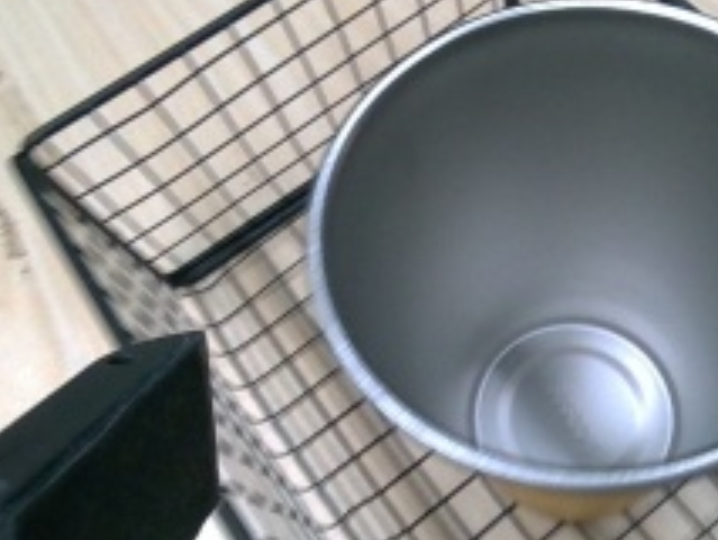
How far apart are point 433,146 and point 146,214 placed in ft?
0.508

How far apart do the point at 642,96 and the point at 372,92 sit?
5.3cm

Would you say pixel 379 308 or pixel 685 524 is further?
pixel 685 524

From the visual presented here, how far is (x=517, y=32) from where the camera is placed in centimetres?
13.0

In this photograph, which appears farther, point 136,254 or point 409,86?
point 136,254

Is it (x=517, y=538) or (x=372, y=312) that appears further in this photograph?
(x=517, y=538)

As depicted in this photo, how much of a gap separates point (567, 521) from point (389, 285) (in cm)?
9.2

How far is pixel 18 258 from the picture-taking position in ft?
0.899

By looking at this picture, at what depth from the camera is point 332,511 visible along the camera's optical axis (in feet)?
0.686

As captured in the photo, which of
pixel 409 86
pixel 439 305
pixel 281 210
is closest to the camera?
pixel 409 86

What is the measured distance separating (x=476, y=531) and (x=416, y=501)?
19mm

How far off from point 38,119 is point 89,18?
0.051 meters

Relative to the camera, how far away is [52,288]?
265mm

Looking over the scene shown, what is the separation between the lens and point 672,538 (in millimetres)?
182

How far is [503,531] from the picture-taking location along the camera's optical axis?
0.639ft

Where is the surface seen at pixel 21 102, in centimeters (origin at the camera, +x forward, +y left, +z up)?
(30.7, 12.6, 6.3)

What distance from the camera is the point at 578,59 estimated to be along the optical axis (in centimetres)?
13.5

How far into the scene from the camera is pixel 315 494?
0.212 metres

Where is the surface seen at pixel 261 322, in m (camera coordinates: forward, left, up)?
(0.241, 0.030, -0.017)

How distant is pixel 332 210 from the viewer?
12.2 cm

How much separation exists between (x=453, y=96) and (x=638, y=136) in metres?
0.040

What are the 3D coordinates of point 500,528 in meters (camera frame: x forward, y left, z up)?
(0.195, -0.039, -0.071)

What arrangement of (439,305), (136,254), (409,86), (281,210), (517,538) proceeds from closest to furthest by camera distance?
1. (409,86)
2. (439,305)
3. (517,538)
4. (136,254)
5. (281,210)
